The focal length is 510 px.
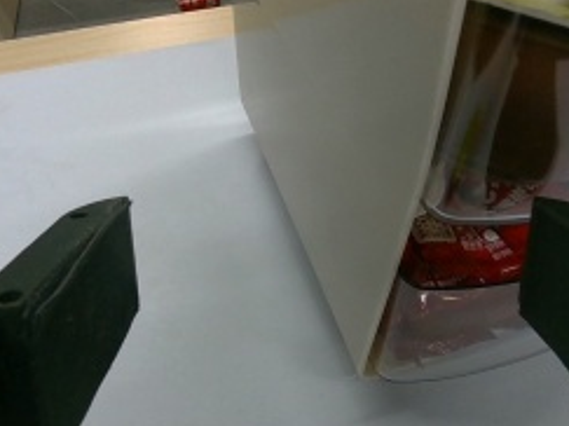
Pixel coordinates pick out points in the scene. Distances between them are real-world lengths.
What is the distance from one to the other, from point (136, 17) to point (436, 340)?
178.5 centimetres

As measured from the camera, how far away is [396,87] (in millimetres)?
97

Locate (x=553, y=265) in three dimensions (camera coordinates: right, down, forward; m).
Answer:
(0.047, 0.009, 0.088)

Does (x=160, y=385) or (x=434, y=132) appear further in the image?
(x=160, y=385)

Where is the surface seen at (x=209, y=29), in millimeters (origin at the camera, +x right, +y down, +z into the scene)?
(-56, -139, 377)

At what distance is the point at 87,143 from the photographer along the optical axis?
27.8 cm

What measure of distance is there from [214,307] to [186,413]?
0.04 metres

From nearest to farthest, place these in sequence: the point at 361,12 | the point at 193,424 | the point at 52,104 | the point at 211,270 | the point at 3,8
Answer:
1. the point at 361,12
2. the point at 193,424
3. the point at 211,270
4. the point at 52,104
5. the point at 3,8

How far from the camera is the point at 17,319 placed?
6.3cm

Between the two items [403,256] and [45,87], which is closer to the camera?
[403,256]

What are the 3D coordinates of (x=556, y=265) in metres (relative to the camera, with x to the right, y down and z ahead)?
(0.047, 0.009, 0.087)

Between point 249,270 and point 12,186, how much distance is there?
13.3 cm

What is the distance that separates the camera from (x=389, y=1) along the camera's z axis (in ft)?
0.27

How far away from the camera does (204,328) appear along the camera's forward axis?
0.674ft

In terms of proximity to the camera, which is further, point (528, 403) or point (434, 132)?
point (528, 403)

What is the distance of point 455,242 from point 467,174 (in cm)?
5.2

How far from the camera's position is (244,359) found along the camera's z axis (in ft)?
0.65

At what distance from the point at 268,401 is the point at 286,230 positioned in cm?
7.9

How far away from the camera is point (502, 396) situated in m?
0.19

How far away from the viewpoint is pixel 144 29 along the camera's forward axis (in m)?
0.39

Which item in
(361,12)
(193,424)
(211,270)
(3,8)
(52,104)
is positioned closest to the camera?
(361,12)

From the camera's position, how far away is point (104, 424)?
0.598ft

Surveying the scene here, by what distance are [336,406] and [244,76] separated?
149 mm
